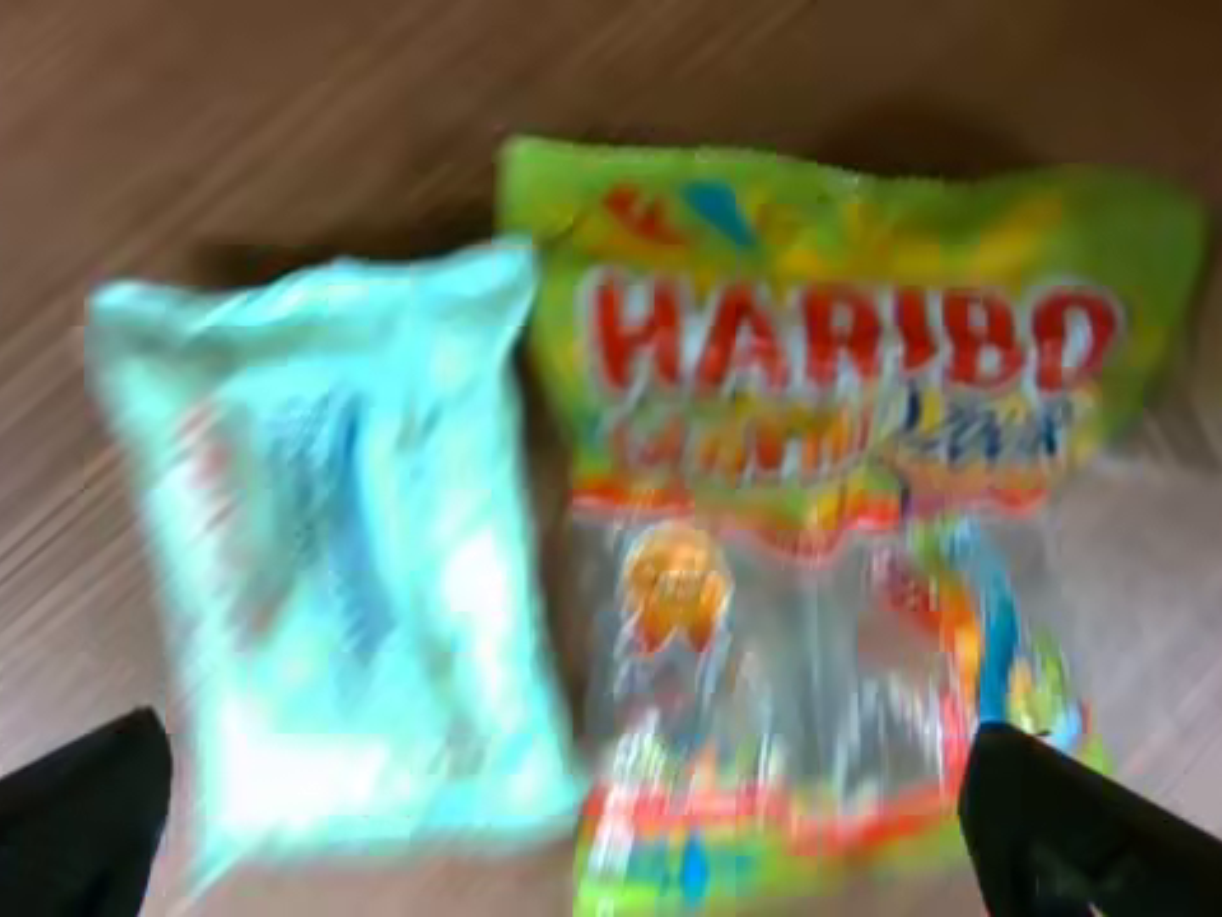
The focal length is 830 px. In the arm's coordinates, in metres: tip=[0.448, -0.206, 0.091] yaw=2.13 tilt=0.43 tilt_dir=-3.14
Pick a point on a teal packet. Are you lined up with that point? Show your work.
Teal packet: at (309, 396)
Where the gripper would land: (477, 603)
Gap right in the picture ≈ -0.033 m
Gap up in the picture ≈ 0.042 m
Picture right, in the arm's axes = (cos(yaw), sin(yaw)) = (cos(2.13), sin(2.13)) = (-0.531, 0.848)
Picture up, in the arm's axes = (-sin(yaw), cos(yaw)) = (-0.848, -0.531)
Move = gap right × picture right + gap up × picture up = -0.033 × (-0.531, 0.848) + 0.042 × (-0.848, -0.531) = (-0.018, -0.050) m
Target = tip + move = (0.448, -0.206) + (-0.018, -0.050) = (0.430, -0.256) m
Length of the move = √((-0.018)² + (-0.050)²) = 0.053 m
Lined up (within 0.02 m)? 0.053 ≥ 0.02, so no
